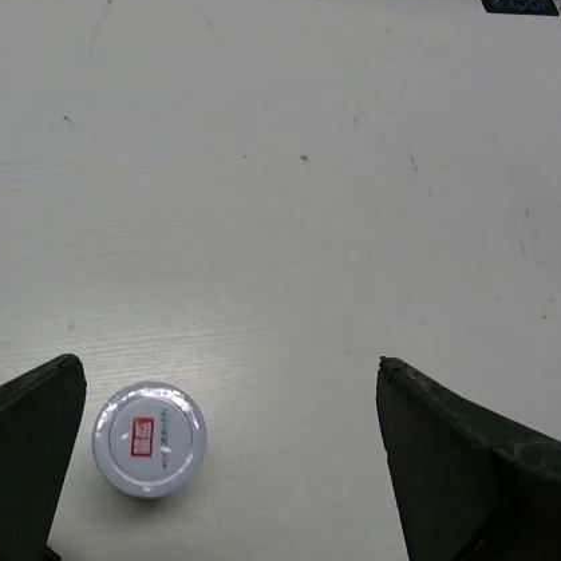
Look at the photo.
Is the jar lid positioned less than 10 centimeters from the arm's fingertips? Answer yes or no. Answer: No
